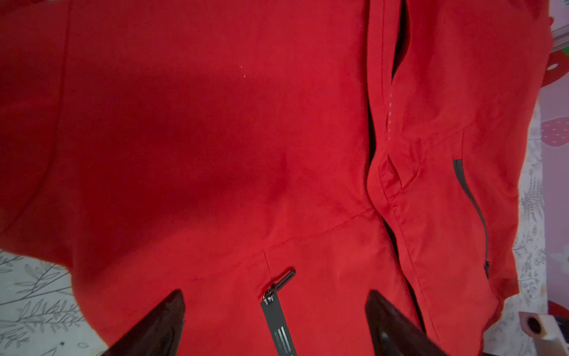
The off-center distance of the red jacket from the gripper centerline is 2.6 in left.
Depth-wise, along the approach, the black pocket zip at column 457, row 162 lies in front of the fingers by 6.1 in.
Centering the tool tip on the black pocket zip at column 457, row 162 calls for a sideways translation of 8.2 in right.
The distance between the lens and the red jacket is 5.4 in.
